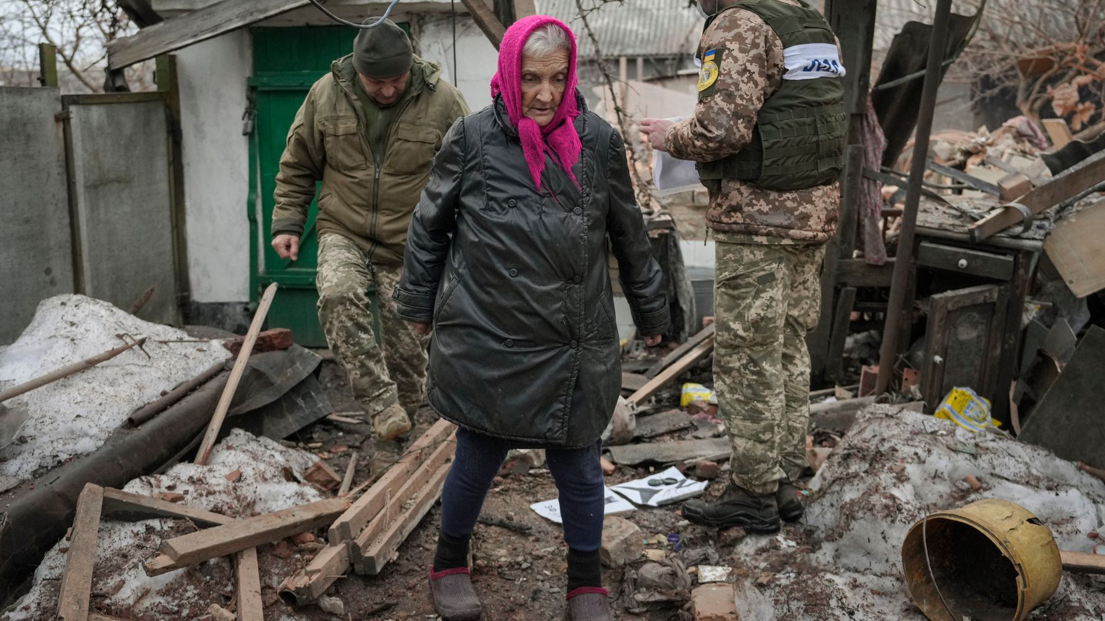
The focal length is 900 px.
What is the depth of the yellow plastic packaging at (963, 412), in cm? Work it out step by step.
Edge pixels: (942, 400), (1001, 424)
Actual span ≈ 36.6 cm
Span in pixels = √((1001 − 942)² + (424 − 400)²) = 64 px
Depth = focal length × actual span / span in pixels = 900 × 36.6 / 64 = 514.7 cm
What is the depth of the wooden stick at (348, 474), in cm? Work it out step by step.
Edge pixels: (356, 452), (342, 496)
Actual span ≈ 24.9 cm
Span in pixels = √((356 − 342)² + (496 − 452)²) = 46 px
Depth = focal length × actual span / span in pixels = 900 × 24.9 / 46 = 487.2 cm
